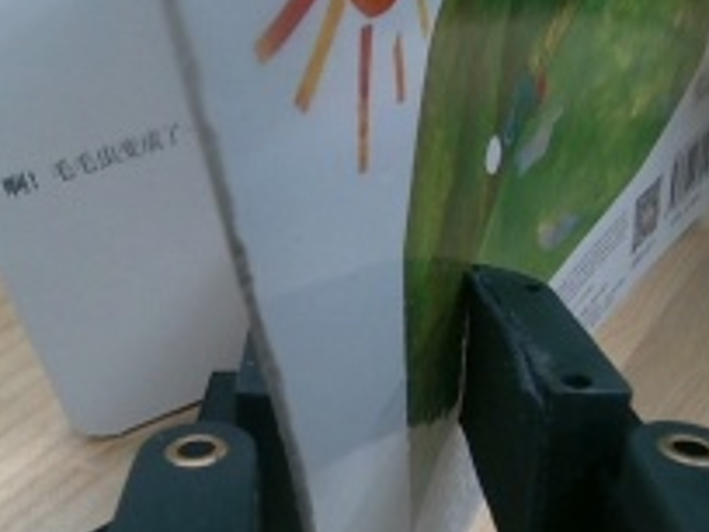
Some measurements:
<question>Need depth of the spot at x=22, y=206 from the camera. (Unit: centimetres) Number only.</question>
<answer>13.7</answer>
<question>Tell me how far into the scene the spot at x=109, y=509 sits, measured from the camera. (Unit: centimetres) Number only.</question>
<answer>15.4</answer>
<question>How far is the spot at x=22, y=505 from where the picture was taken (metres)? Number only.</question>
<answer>0.154</answer>
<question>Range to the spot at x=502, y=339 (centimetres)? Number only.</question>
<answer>8.4</answer>
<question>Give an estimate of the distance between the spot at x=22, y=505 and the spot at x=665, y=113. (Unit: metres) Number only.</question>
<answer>0.165</answer>
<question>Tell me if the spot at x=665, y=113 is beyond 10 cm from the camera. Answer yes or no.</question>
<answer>yes</answer>
